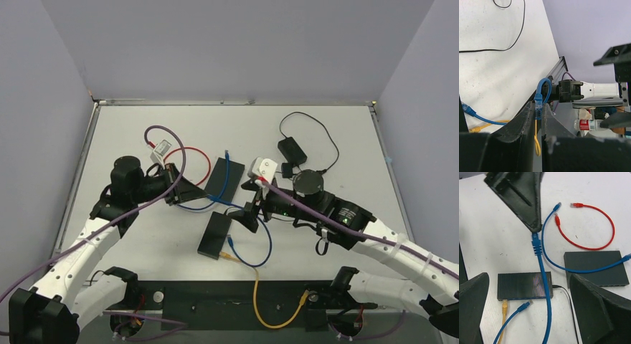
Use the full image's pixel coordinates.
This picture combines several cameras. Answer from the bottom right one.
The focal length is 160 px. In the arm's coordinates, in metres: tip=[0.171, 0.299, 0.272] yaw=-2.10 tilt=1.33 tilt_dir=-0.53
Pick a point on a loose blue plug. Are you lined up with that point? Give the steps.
Loose blue plug: pixel (526, 305)
Spot straight below the gripper: (531, 312)
Gap right in the picture ≈ -0.013 m
Gap up in the picture ≈ 0.016 m
Picture right, in the arm's axes = (cos(yaw), sin(yaw)) = (cos(-2.10), sin(-2.10)) = (-0.505, -0.863)
Picture up, in the arm's axes = (-sin(yaw), cos(yaw)) = (0.863, -0.505)
Move = gap right · picture right + gap up · picture up = -0.013 · (-0.505, -0.863) + 0.016 · (0.863, -0.505) = (0.020, 0.003) m
Target = tip + move = (0.171, 0.299) + (0.020, 0.003) = (0.191, 0.302) m
Distance to move = √(0.020² + 0.003²) = 0.02022 m
Lined up (within 0.02 m)? 0.02022 ≥ 0.02, so no
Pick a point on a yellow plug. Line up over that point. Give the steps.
Yellow plug: pixel (504, 306)
Spot straight below the gripper: (531, 312)
Gap right in the picture ≈ -0.067 m
Gap up in the picture ≈ 0.013 m
Picture right, in the arm's axes = (cos(yaw), sin(yaw)) = (cos(-2.10), sin(-2.10)) = (-0.505, -0.863)
Picture up, in the arm's axes = (-sin(yaw), cos(yaw)) = (0.863, -0.505)
Move = gap right · picture right + gap up · picture up = -0.067 · (-0.505, -0.863) + 0.013 · (0.863, -0.505) = (0.045, 0.051) m
Target = tip + move = (0.171, 0.299) + (0.045, 0.051) = (0.216, 0.350) m
Distance to move = √(0.045² + 0.051²) = 0.068 m
Already lined up (within 0.02 m)? 0.068 ≥ 0.02, so no
